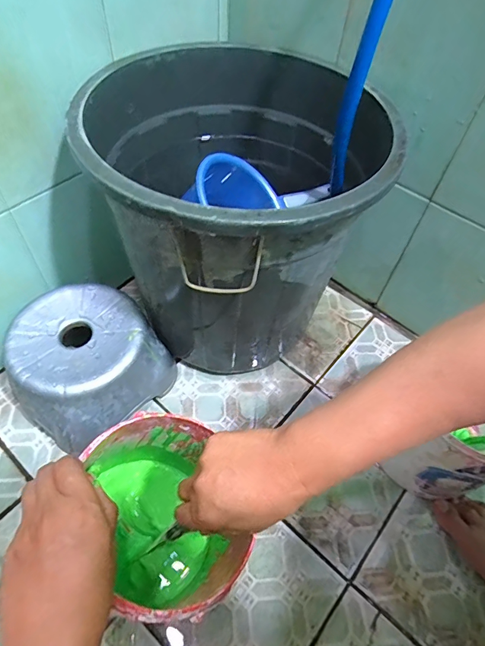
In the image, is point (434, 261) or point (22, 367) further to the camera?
point (434, 261)

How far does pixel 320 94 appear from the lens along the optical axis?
59.1 centimetres

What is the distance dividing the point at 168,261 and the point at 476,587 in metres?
0.578

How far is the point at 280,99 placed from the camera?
24.05 inches

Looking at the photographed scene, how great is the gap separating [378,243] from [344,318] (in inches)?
5.97

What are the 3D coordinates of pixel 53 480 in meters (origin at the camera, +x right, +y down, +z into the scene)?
(-0.146, 0.121, 0.314)

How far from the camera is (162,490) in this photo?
1.750ft

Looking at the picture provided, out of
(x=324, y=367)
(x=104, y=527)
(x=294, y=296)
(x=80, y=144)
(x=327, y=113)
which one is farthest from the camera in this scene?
(x=324, y=367)

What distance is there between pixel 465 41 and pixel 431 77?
4.7 cm

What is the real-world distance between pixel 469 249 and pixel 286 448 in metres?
0.455

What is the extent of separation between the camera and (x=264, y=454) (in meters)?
0.330

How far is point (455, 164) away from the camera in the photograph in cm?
55.1

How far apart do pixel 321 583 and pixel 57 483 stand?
39.3 centimetres

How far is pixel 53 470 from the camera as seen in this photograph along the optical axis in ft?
1.055

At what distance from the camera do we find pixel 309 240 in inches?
16.87

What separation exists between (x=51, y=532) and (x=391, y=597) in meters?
0.454

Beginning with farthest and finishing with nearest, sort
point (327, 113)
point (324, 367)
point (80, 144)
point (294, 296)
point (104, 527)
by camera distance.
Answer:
point (324, 367)
point (327, 113)
point (294, 296)
point (80, 144)
point (104, 527)

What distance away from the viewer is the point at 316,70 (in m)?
0.575

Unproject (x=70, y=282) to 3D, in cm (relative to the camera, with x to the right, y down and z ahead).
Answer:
(-29.5, -7.0, 70.2)

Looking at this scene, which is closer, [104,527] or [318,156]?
[104,527]

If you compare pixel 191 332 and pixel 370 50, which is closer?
pixel 370 50

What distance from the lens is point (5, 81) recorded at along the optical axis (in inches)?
17.66

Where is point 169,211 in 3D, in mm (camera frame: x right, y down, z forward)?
(-65, -100, 367)
